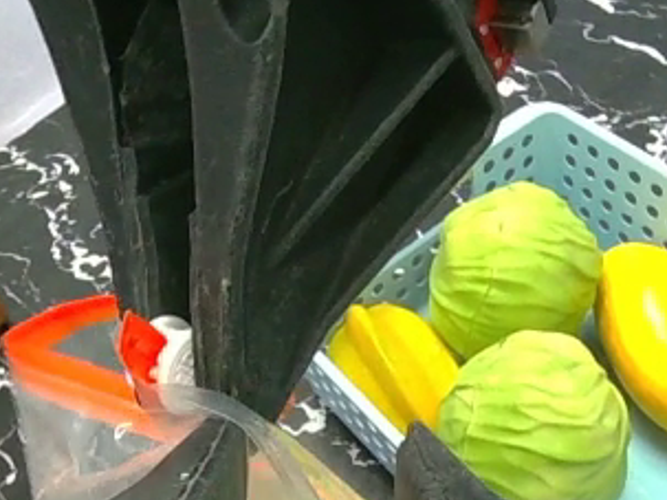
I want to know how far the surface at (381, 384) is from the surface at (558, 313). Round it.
9 centimeters

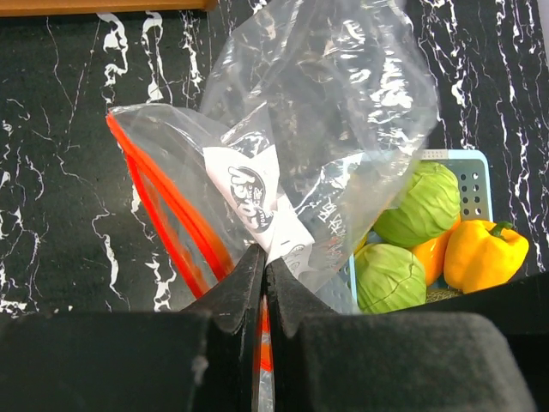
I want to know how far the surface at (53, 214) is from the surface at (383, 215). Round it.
32 centimeters

